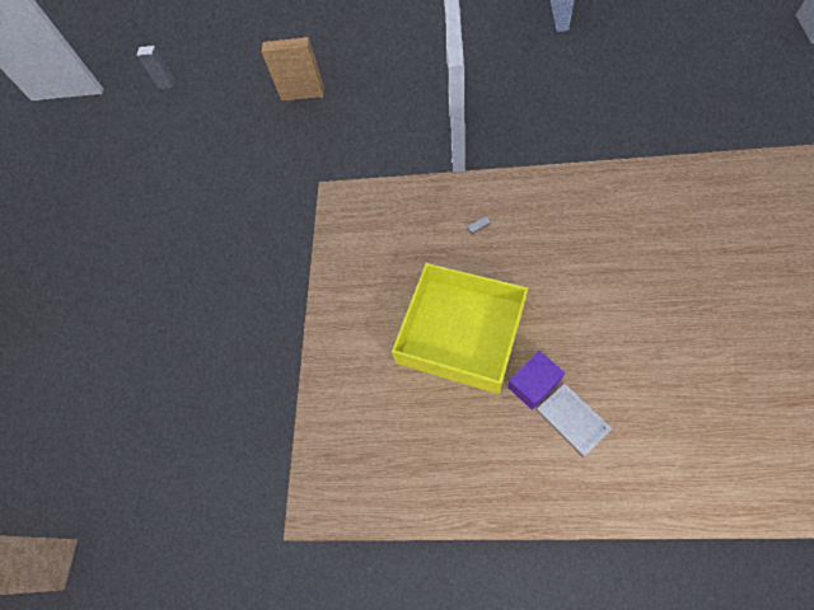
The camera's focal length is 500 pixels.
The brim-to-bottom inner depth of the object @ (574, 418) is 1.0 centimetres.
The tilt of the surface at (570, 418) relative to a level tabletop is 0°.
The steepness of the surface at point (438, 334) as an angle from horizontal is 0°.
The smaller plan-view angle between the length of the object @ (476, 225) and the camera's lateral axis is 29°.
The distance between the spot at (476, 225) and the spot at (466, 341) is 32.7 centimetres.
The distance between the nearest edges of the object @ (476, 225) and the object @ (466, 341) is 15.7 centimetres.
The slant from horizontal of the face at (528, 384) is 1°.
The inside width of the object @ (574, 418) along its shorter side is 6.8 centimetres.
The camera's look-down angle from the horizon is 63°.
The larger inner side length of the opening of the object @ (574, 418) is 11.5 centimetres.
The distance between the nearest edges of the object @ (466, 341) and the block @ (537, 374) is 1.4 centimetres.
